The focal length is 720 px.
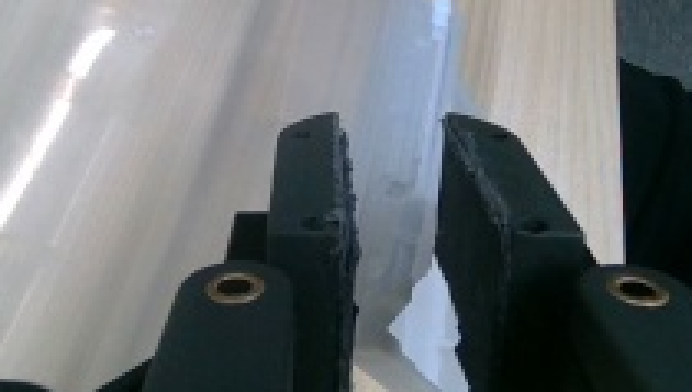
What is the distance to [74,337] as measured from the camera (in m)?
0.190

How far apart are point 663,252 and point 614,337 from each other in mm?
295

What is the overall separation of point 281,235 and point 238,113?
0.161 meters

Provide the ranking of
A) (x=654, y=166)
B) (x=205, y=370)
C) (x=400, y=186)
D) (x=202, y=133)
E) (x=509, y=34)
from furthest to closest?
(x=654, y=166), (x=509, y=34), (x=202, y=133), (x=400, y=186), (x=205, y=370)

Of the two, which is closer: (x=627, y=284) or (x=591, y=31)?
(x=627, y=284)

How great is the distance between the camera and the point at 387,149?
9.8 centimetres

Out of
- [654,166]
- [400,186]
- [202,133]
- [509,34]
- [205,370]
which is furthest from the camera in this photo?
[654,166]

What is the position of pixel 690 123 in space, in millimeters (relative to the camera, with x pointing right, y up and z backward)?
(174, 37, -362)

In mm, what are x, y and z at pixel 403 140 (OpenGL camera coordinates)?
(8, 8, -99)

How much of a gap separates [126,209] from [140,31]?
0.068m

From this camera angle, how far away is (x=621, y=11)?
49.82 inches

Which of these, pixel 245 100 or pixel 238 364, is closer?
pixel 238 364

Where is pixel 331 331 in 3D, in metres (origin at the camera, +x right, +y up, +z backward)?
(-0.002, -0.015, -0.080)

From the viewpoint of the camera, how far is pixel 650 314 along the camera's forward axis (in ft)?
0.227

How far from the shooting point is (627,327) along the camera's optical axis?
2.64 inches

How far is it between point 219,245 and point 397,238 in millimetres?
128

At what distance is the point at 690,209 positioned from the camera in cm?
33.9

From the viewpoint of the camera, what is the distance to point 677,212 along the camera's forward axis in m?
0.339

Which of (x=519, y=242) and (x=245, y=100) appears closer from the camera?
(x=519, y=242)

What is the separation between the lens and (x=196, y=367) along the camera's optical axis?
61 mm

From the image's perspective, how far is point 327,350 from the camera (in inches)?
3.17

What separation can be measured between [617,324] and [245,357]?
0.112 ft

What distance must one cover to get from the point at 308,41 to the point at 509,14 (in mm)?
85
